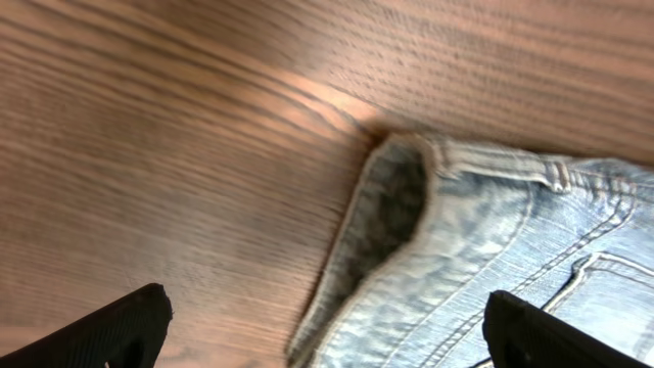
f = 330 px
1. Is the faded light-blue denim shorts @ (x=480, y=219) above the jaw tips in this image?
yes
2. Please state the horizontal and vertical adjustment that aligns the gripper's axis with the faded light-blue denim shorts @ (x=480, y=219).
8.7 centimetres right, then 2.7 centimetres down
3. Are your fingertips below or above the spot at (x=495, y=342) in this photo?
above
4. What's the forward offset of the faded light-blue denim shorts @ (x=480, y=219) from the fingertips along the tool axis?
8.9 centimetres
